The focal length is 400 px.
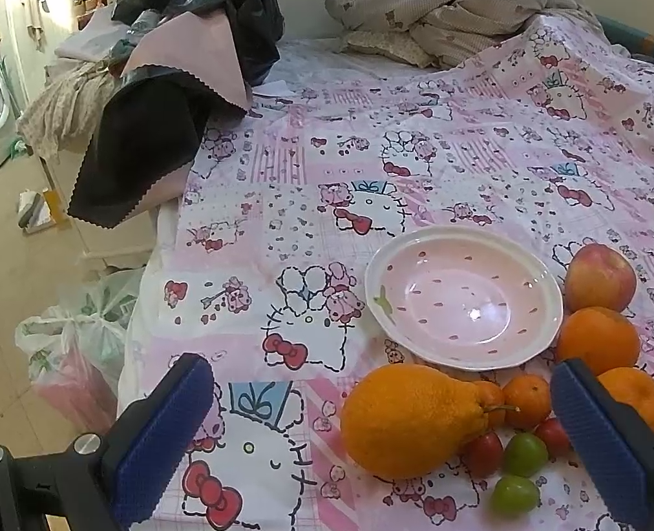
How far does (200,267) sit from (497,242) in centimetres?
34.0

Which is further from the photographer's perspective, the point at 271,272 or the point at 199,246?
the point at 199,246

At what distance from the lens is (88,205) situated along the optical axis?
53.2 centimetres

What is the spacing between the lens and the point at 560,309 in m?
0.34

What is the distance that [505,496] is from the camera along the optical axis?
0.708 ft

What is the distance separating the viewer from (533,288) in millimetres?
380

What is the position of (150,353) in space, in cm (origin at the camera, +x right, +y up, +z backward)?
(-17.3, -8.5, -35.4)

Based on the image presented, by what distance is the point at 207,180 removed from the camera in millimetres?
544

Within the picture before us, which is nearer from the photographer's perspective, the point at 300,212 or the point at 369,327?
the point at 369,327

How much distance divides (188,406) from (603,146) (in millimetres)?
834

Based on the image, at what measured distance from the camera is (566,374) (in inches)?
3.68

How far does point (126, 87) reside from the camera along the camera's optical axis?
16.60 inches

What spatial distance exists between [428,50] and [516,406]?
106.0 cm

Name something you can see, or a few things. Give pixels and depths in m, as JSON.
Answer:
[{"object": "pink plate", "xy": [411, 345], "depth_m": 0.327}, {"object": "red apple", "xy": [600, 277], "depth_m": 0.324}, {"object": "crumpled blanket", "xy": [443, 6], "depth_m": 0.931}, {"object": "big bumpy pear-shaped citrus", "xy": [411, 419], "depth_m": 0.225}]

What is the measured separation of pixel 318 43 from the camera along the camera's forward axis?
53.77 inches

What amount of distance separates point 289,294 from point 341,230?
4.68 inches

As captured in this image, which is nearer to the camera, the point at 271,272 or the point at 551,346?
the point at 551,346

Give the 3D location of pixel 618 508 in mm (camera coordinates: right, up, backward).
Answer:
(60, -55, -57)
